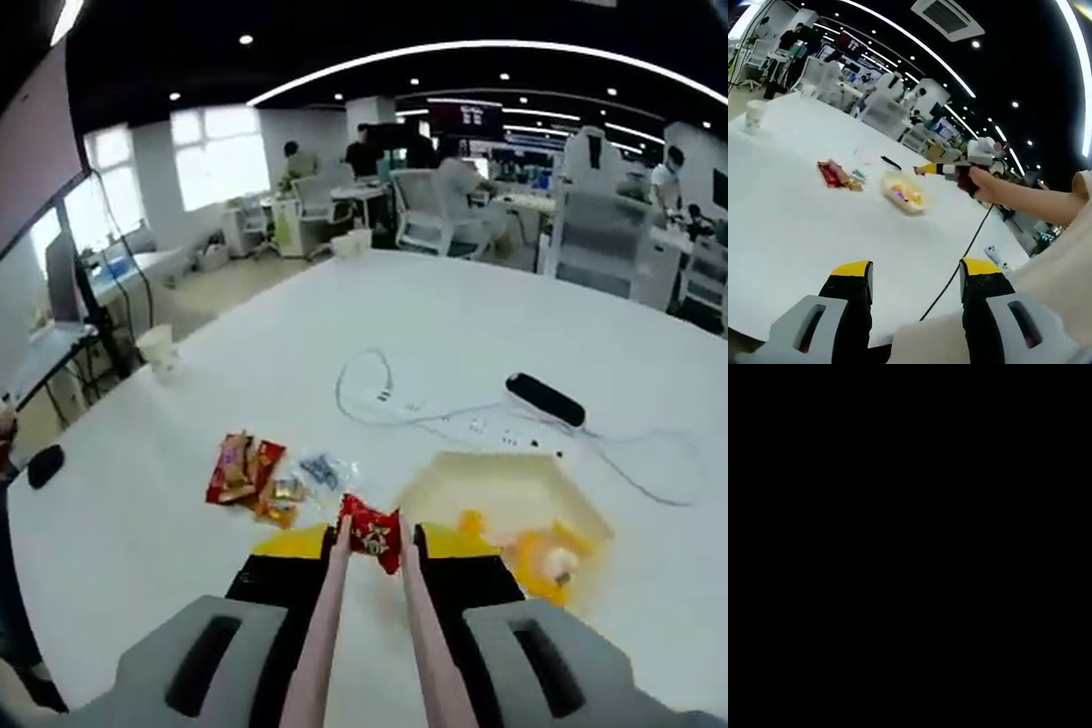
Does the red snack packet @ x=374, y=533 or the black remote @ x=544, y=399 sit farther from the camera?
(A) the red snack packet (B) the black remote
B
Which has the larger distance to the camera, the power strip @ x=484, y=430 or the pale yellow container @ x=492, y=489?
(A) the power strip (B) the pale yellow container
A
Depth to point x=147, y=557, please.
(A) 0.239 m (B) 0.151 m
A
At what distance from the camera does point x=320, y=120 appear?
(A) 4.857 m (B) 9.966 m
A
Estimate the real-world distance between the power strip @ x=484, y=430 and the red snack packet @ x=374, y=533.
(A) 0.520 m (B) 0.259 m (C) 0.064 m (D) 0.129 m
B
Determine whether point x=492, y=514 or point x=256, y=250 is closer to the camera.
(A) point x=492, y=514 (B) point x=256, y=250
A
Please compare point x=515, y=536 and point x=598, y=401 and say which is nearer to the camera.
(A) point x=598, y=401 (B) point x=515, y=536
B
